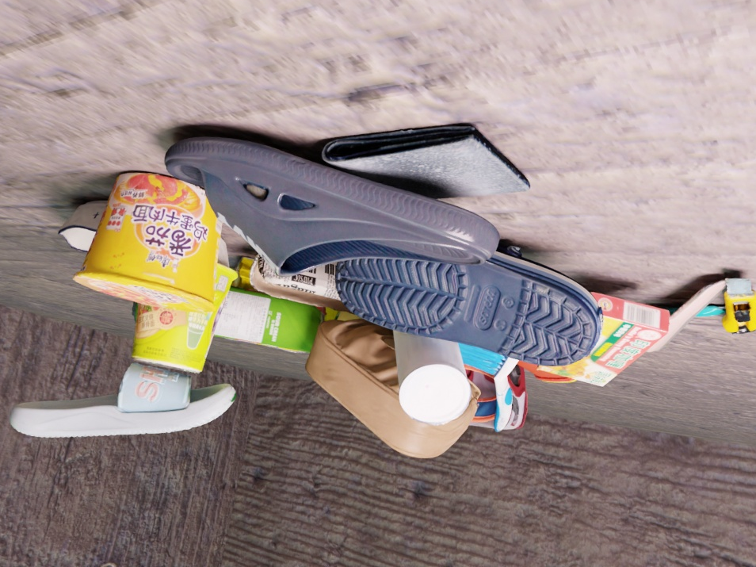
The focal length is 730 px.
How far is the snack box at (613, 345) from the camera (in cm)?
75.3
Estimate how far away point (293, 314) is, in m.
1.024
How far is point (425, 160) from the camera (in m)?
0.507
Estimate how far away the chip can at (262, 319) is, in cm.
92.3
